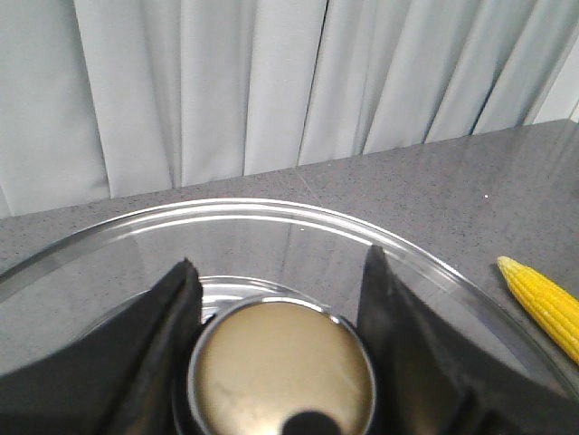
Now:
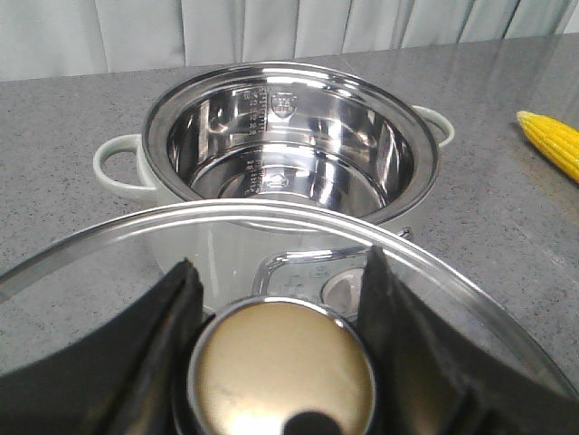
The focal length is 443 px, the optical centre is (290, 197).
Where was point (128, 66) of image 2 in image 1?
[37, 207]
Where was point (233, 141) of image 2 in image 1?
hidden
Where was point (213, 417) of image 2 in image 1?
moved
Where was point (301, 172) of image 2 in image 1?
hidden
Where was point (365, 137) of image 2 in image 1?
hidden
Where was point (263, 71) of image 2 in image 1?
hidden
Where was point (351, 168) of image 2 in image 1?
hidden
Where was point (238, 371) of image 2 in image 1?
moved
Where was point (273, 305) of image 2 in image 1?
moved
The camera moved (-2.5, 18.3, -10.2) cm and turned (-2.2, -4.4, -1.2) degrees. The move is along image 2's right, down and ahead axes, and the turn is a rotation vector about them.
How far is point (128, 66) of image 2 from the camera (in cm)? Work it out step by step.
Same point in image 1: (37, 207)
Lens distortion: small
Corrected for the turn = (37, 207) rotated by (2.2, 4.4, 1.2) degrees = (80, 185)
Disparity in y = 185 - 66 = 119 px
Pixels from centre = 185 - 197 = -12 px
Depth = (focal length · move down - pixels from centre · move ahead) / disparity = (443 · 18.3 - (-12) · (-10.2)) / 119 = (8106.9 - 122.4) / 119 = 7984.5 / 119 = 67.1 cm
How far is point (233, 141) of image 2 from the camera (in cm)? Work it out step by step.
Same point in image 1: hidden, so can't triangulate
Depth by eye ≈ 45.2 cm
